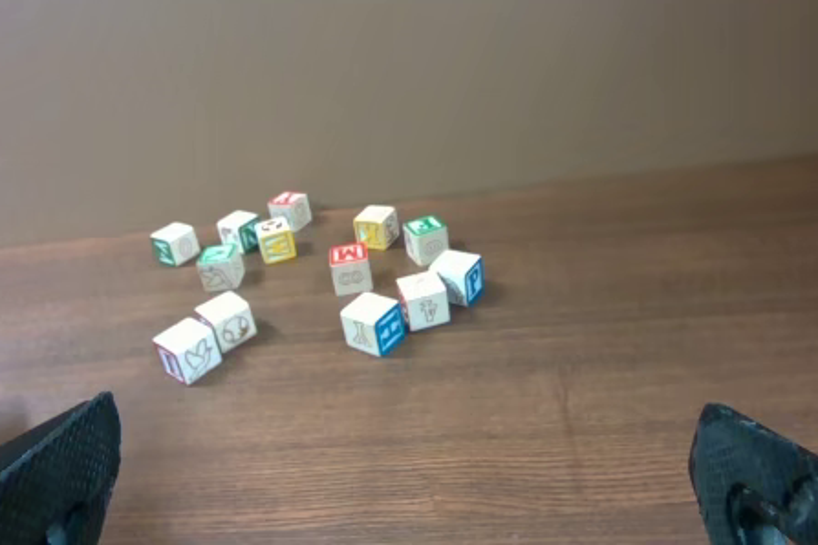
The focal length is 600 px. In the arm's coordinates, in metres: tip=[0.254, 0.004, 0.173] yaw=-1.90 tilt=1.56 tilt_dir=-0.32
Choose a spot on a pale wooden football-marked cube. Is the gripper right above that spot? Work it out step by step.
Pale wooden football-marked cube: pixel (185, 342)
Spot straight below the gripper: below the image
Error right in the image ≈ -0.175 m
Error up in the image ≈ 0.256 m
Image right, in the arm's axes = (cos(yaw), sin(yaw)) = (cos(-1.90), sin(-1.90)) = (-0.323, -0.946)
Image up, in the arm's axes = (-sin(yaw), cos(yaw)) = (0.946, -0.323)
Move = error right × image right + error up × image up = -0.175 × (-0.323, -0.946) + 0.256 × (0.946, -0.323) = (0.299, 0.083) m
Target = tip + move = (0.254, 0.004) + (0.299, 0.083) = (0.553, 0.087) m
Distance to move = √(0.299² + 0.083²) = 0.310 m
Lined up (within 0.02 m)? 0.310 ≥ 0.02, so no
